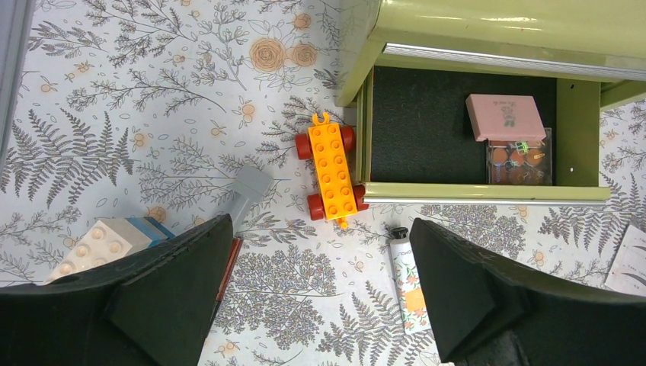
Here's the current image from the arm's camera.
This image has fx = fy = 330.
Where along the depth axis is the green drawer at (575, 190), counting from the camera?
30.9cm.

For alignment with the green drawer at (575, 190), is a left correction of the hand required? Yes or no?
No.

Forward distance along the approach axis, fingertips to the orange toy car at (324, 144)?
16.3cm.

